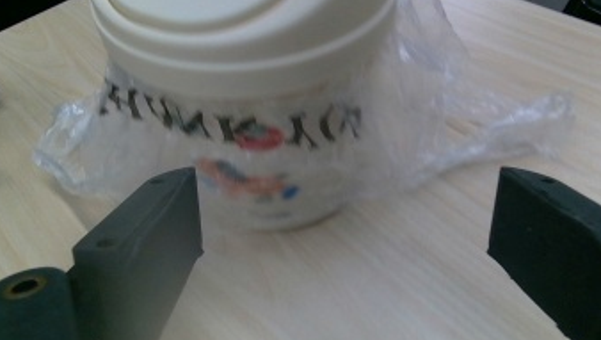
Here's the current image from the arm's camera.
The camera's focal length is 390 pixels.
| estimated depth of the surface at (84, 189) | 214 millimeters. |
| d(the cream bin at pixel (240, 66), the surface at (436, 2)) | 161 millimeters. |
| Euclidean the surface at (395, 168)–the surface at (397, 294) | 70 millimeters. |
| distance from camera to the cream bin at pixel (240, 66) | 134 millimeters. |
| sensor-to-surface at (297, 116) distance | 157 millimeters. |
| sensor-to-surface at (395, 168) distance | 220 millimeters. |
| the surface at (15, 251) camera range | 252 millimeters. |
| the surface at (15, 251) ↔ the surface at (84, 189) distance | 86 millimeters. |
